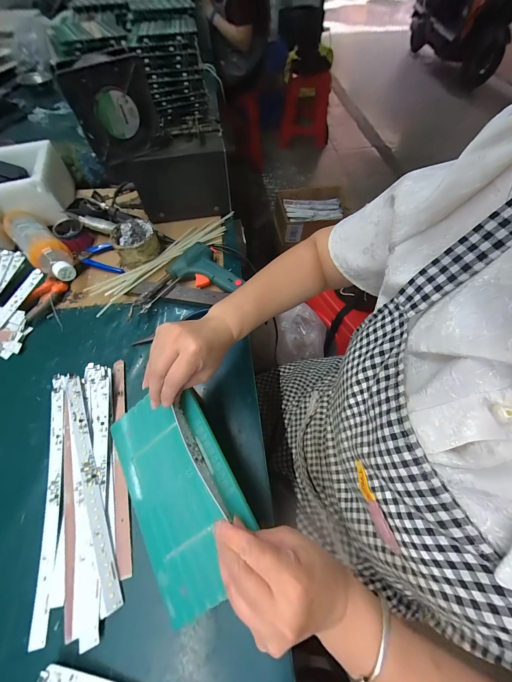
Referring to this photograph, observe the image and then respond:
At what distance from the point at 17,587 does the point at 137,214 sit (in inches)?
24.80

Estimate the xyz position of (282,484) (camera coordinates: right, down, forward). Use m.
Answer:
(0.047, 0.258, 0.455)

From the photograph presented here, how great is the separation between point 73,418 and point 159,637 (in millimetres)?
269

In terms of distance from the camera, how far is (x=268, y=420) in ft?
1.671

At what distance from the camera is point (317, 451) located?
1.306 ft

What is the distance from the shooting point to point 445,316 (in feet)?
0.627

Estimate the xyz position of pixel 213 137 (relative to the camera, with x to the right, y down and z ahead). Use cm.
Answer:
(-7.9, -37.9, 47.2)

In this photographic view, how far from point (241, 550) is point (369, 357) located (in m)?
0.208

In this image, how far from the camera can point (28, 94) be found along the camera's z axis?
919mm

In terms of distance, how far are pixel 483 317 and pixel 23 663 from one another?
1.753ft

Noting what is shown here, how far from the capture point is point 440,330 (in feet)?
0.629

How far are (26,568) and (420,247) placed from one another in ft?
1.845

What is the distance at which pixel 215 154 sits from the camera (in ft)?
1.521

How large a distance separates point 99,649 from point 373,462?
0.347 meters

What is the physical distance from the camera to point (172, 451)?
0.319m

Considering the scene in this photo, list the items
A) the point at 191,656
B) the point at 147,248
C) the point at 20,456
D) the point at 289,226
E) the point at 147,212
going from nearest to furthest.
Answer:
the point at 191,656
the point at 20,456
the point at 147,248
the point at 147,212
the point at 289,226

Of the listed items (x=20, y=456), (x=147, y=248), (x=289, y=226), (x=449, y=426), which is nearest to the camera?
(x=449, y=426)

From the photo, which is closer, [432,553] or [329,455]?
[432,553]

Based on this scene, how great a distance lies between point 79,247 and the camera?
1.723 feet

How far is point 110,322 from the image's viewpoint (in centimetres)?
46.4

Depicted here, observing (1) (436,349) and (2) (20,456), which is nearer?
(1) (436,349)

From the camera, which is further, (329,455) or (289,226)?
(289,226)

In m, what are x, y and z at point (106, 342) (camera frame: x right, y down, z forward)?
(-0.263, 0.002, 0.445)
